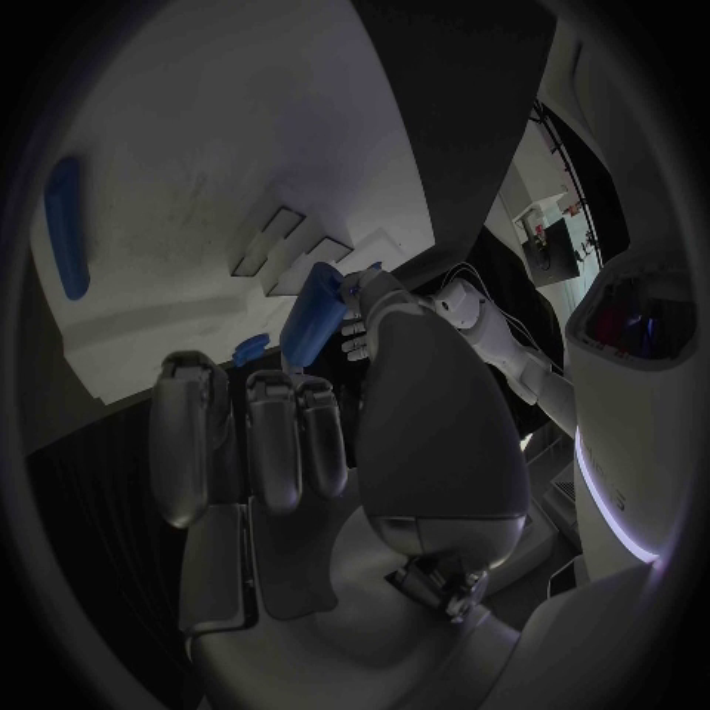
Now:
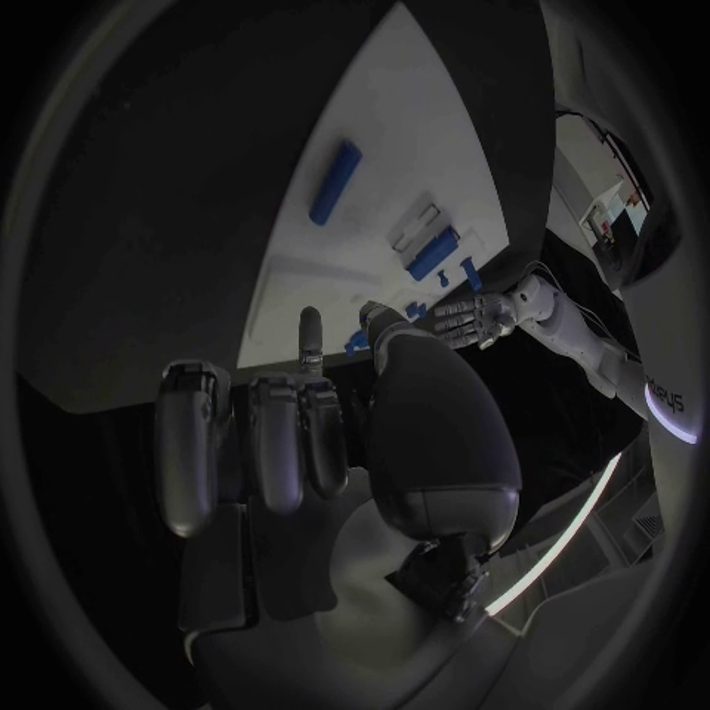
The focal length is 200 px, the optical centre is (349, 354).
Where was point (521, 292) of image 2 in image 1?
[443, 300]
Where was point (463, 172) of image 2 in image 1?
[358, 145]
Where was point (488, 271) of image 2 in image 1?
[407, 270]
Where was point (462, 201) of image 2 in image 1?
[359, 194]
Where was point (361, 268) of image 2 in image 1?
[202, 297]
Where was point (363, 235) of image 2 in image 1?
[181, 264]
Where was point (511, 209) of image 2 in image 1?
[441, 208]
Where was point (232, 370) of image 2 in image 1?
[103, 404]
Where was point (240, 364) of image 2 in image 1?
[107, 399]
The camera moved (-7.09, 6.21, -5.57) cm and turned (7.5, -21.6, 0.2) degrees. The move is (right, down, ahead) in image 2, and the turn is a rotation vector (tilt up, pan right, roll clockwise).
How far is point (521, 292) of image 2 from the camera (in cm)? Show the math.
Same point in image 1: (443, 300)
Lens distortion: too large to triangulate
Depth by eye: about 32.0 cm
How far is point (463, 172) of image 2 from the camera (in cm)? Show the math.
Same point in image 1: (358, 145)
Lens distortion: too large to triangulate
Depth by eye: about 13.8 cm
